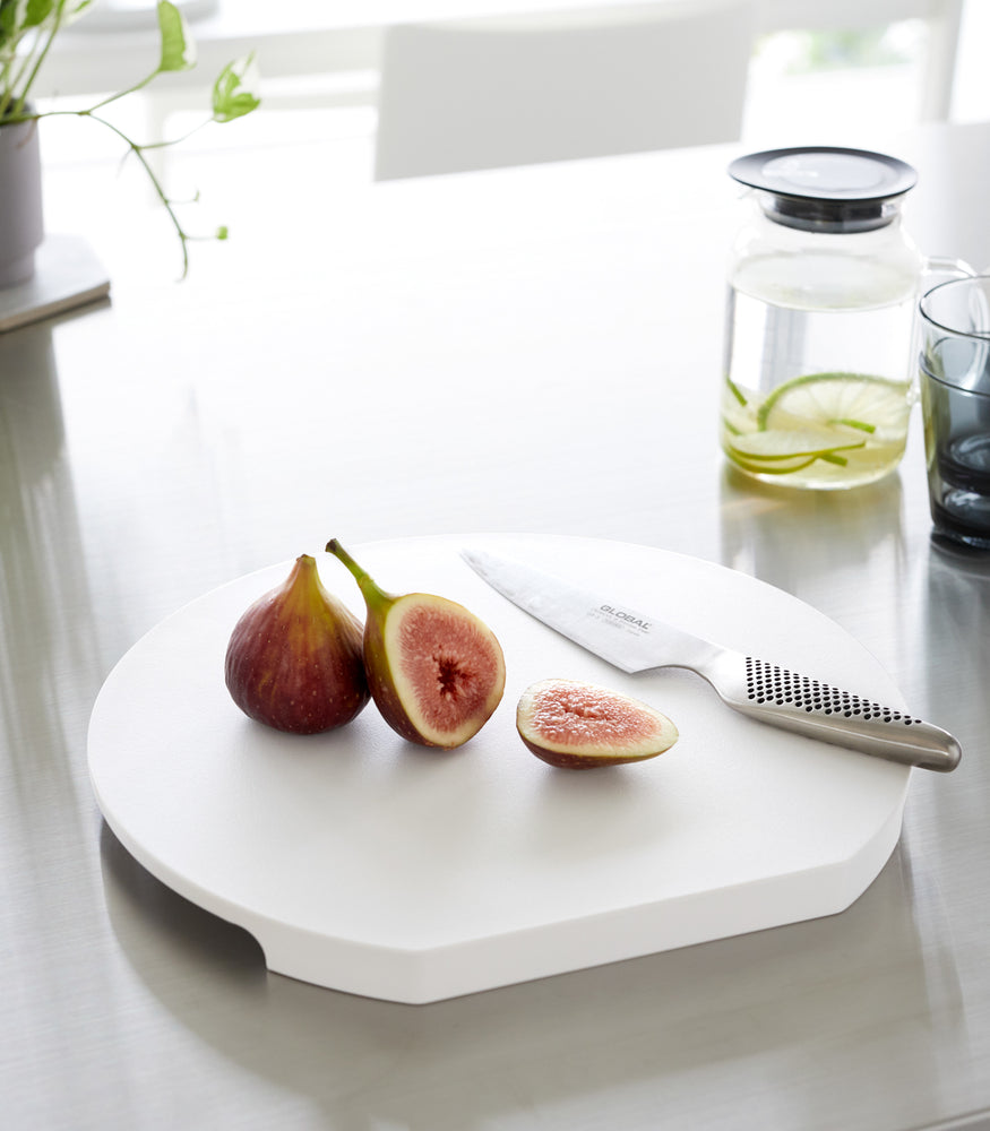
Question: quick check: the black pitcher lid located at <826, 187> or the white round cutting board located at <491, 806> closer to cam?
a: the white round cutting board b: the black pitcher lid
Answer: a

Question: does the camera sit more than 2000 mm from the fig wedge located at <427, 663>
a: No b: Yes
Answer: a

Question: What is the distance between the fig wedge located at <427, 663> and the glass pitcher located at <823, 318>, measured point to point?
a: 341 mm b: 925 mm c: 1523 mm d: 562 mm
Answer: a

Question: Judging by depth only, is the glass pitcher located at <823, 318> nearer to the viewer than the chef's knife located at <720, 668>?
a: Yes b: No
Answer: b

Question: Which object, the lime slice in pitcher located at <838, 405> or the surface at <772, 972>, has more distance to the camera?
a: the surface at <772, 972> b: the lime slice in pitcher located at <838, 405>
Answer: b

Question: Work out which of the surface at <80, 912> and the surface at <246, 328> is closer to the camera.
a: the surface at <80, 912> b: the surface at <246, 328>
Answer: a

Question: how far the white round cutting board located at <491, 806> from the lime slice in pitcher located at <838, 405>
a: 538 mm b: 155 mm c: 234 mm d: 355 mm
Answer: d

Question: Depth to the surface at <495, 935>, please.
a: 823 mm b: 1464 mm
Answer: a

